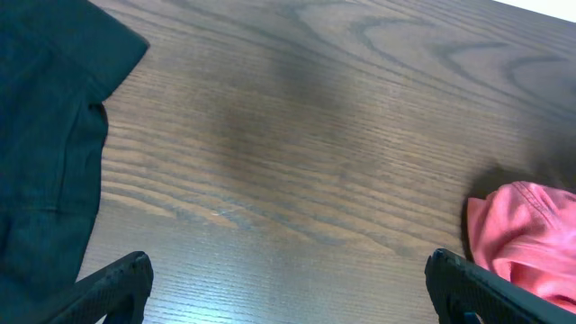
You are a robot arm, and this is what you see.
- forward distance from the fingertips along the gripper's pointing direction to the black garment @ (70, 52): 9 inches
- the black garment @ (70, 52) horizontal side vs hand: left
